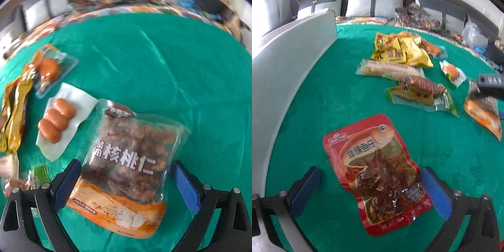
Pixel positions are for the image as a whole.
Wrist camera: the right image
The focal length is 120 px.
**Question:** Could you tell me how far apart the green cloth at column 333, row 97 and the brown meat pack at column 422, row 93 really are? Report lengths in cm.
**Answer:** 13 centimetres.

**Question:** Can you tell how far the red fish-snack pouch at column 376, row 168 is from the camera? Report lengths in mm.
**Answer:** 108 millimetres.

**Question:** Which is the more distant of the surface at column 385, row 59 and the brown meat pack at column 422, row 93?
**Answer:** The surface at column 385, row 59.

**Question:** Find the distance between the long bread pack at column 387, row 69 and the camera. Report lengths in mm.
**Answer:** 183 millimetres.

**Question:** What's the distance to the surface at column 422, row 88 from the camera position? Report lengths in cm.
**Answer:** 16 centimetres.

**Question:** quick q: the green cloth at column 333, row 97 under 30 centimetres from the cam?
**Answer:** Yes.

